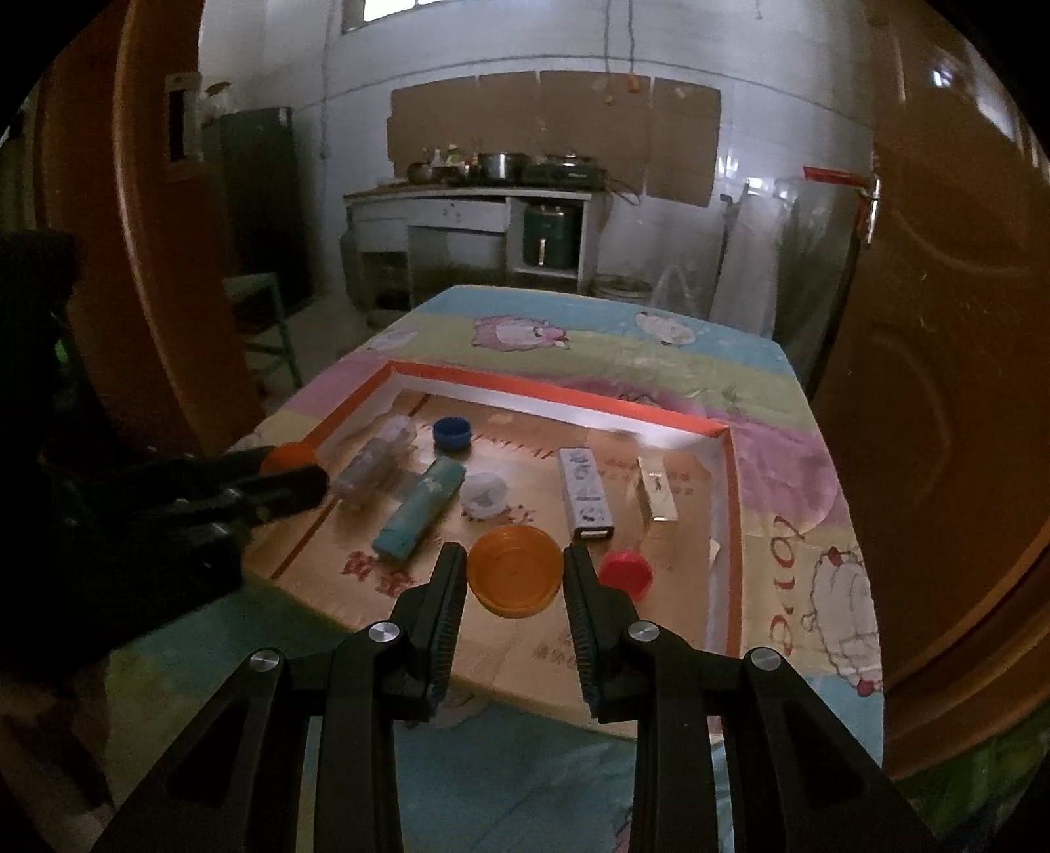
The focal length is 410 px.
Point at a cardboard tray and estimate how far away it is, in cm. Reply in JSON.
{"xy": [719, 525], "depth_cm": 24.0}
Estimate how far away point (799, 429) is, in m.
0.341
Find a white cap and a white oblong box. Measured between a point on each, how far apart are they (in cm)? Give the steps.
White cap: at (484, 496), depth ≈ 25.2 cm
White oblong box: at (586, 496), depth ≈ 25.0 cm
Offset in the image plane ≈ 6.3 cm
Depth offset = 25.2 − 25.0 = 0.2 cm
Distance = √(offset in the image plane² + depth offset²) = √(6.3² + 0.2²) = 6.3 cm
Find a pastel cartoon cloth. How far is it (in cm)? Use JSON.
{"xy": [591, 342], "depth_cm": 46.1}
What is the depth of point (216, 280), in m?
0.250
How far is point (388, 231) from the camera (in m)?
1.671
